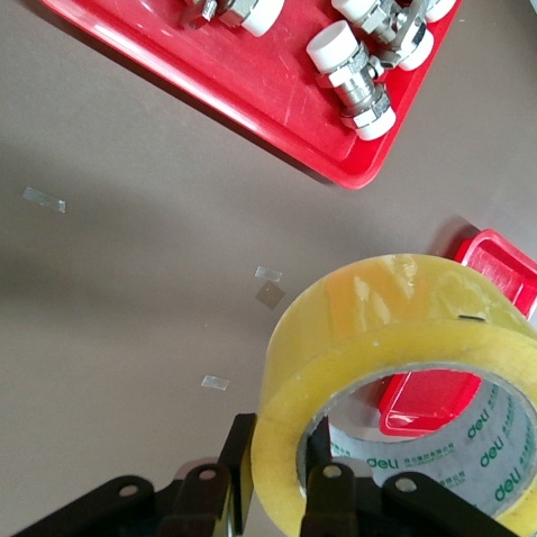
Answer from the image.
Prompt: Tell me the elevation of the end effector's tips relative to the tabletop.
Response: 264mm

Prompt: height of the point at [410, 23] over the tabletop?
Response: 62mm

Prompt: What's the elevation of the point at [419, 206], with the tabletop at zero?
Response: 0mm

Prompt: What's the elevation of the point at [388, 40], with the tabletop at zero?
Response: 38mm

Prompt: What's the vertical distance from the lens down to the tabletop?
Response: 375mm

